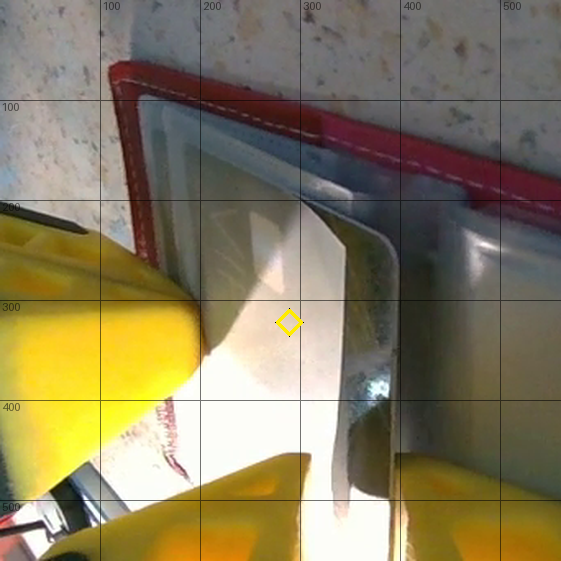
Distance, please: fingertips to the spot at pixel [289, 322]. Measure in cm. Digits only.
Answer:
2.6
